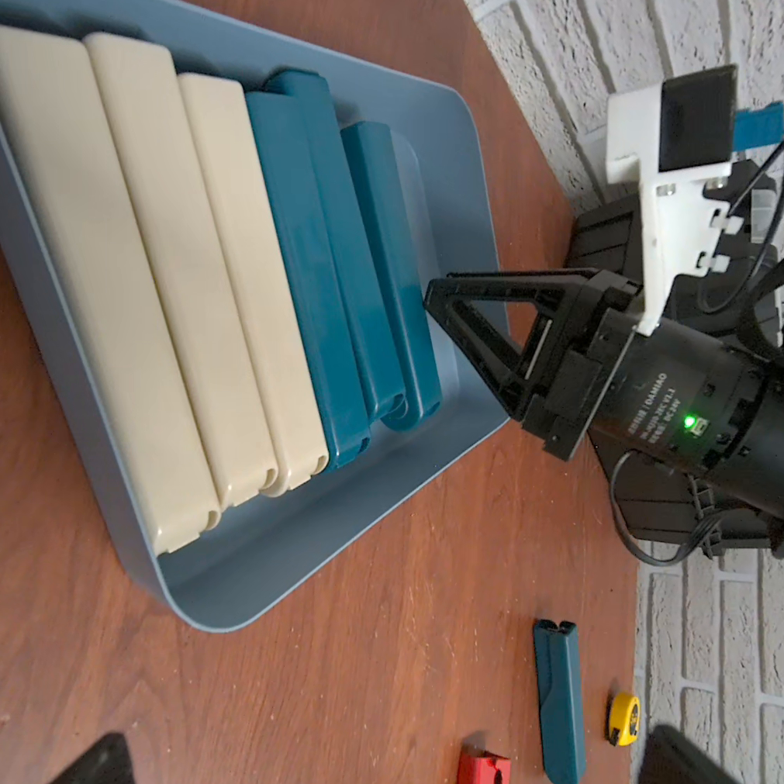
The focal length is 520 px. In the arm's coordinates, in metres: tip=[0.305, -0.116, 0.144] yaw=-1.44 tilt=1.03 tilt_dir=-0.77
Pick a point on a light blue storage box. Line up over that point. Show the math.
Light blue storage box: at (278, 537)
Where the gripper would land: (78, 632)
Offset right in the image ≈ 0.070 m
Offset up in the image ≈ 0.027 m
Image right, in the arm's axes = (cos(yaw), sin(yaw)) = (cos(-1.44), sin(-1.44)) = (0.130, -0.991)
Image up, in the arm's axes = (-sin(yaw), cos(yaw)) = (0.991, 0.130)
Move = offset right * image right + offset up * image up = 0.070 * (0.130, -0.991) + 0.027 * (0.991, 0.130) = (0.036, -0.066) m
Goal = tip + move = (0.305, -0.116) + (0.036, -0.066) = (0.341, -0.182) m
Distance to move = sqrt(0.036^2 + (-0.066)^2) = 0.075 m
Lined up before moving (within 0.02 m)? 0.075 >= 0.02, so no
